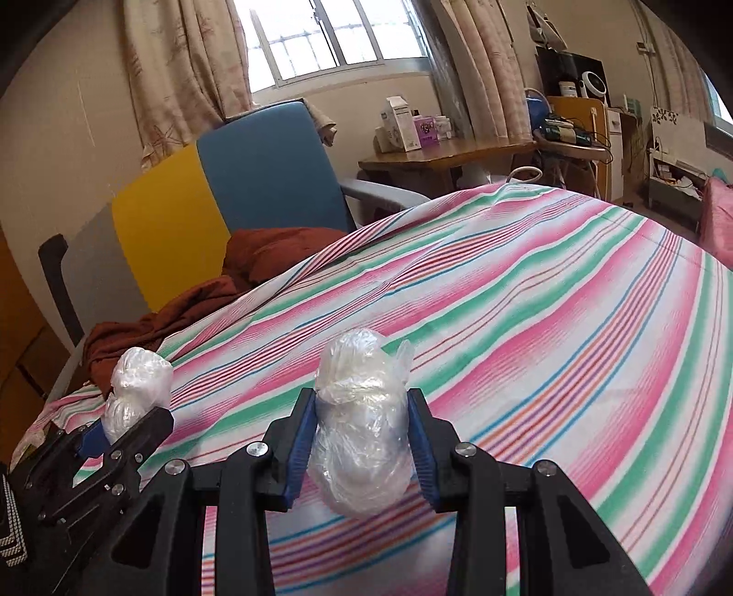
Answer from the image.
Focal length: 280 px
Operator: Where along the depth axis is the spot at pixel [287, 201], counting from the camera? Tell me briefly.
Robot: Maybe 31.0 inches.
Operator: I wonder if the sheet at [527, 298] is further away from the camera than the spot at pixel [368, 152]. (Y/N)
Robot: N.
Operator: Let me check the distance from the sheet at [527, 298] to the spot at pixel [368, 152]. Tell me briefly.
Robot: Looks like 45.2 inches.
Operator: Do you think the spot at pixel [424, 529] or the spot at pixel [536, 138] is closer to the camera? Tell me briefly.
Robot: The spot at pixel [424, 529], it seems.
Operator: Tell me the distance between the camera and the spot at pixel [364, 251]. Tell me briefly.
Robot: Close to 13.7 inches.
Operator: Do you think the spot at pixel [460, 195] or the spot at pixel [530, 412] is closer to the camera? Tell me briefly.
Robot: Should be the spot at pixel [530, 412].
